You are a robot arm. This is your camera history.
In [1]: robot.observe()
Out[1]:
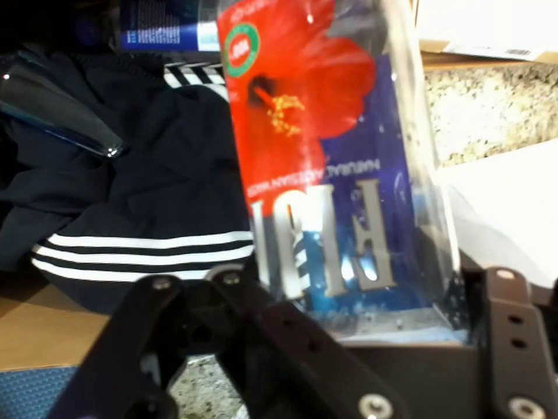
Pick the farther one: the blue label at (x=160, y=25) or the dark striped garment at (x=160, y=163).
The dark striped garment
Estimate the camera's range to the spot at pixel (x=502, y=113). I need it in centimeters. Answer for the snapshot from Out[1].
63.0 cm
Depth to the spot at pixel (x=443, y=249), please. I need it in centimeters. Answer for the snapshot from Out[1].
12.8 cm
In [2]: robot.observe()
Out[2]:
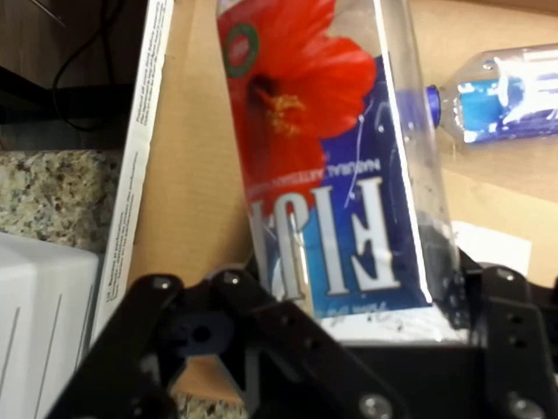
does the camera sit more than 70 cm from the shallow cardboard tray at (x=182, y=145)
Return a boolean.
False
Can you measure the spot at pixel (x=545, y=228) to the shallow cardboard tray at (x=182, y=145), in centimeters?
27.9 cm
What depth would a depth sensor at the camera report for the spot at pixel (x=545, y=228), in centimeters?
31.7 cm
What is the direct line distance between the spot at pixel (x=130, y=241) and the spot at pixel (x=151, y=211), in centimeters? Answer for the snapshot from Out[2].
2.8 cm
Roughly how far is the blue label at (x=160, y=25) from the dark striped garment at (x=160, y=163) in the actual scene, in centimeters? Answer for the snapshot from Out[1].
14.8 cm
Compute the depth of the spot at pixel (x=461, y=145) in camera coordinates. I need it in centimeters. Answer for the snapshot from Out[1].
63.7 cm
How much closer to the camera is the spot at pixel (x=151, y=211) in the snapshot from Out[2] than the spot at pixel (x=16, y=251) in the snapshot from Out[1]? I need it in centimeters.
7.2 cm
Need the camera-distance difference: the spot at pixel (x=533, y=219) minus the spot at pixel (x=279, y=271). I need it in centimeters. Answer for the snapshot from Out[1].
38.7 cm
